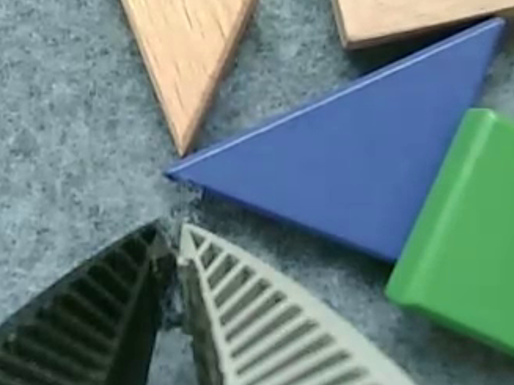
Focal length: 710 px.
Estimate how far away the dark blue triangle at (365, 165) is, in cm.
12.4
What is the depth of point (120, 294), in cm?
10.8
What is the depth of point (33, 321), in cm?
9.9
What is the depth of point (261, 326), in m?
0.098
